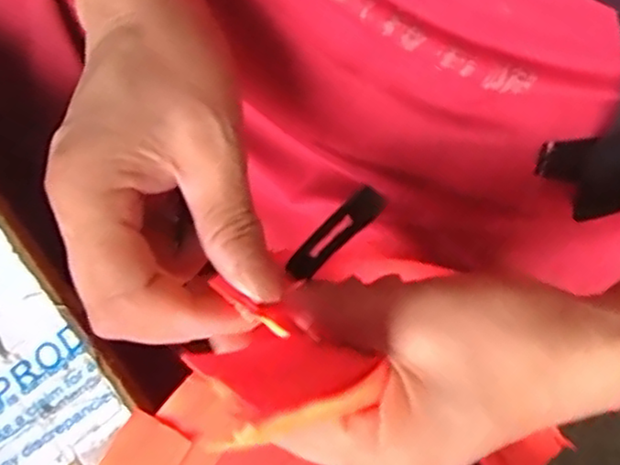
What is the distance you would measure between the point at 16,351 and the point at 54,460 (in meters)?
0.054

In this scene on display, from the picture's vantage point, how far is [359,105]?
28.6 centimetres

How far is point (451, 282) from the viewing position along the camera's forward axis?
0.743 feet

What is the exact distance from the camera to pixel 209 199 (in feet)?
0.782

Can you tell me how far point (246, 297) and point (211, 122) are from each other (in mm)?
62

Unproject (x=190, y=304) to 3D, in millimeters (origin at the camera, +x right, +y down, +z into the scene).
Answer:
(-40, 24, 234)

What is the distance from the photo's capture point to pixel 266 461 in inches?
12.02

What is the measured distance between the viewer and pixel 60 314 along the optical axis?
33.1 cm

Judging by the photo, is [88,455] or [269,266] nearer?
[269,266]

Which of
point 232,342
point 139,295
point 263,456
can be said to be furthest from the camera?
point 263,456

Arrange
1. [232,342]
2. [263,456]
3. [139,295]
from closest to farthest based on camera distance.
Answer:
[139,295]
[232,342]
[263,456]

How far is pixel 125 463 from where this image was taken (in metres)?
0.312

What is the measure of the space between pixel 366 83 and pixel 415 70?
2.2cm

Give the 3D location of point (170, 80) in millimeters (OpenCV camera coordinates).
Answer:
(-47, -51, 233)

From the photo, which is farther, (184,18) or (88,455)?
(88,455)

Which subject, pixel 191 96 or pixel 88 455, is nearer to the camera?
pixel 191 96

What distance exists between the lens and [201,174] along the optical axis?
0.774 ft

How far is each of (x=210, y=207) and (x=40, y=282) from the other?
137 mm

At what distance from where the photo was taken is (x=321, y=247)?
0.254 meters

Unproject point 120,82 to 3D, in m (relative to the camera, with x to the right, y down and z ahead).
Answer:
(-0.063, -0.050, 0.232)

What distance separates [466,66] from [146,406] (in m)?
0.205

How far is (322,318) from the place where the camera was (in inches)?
9.63
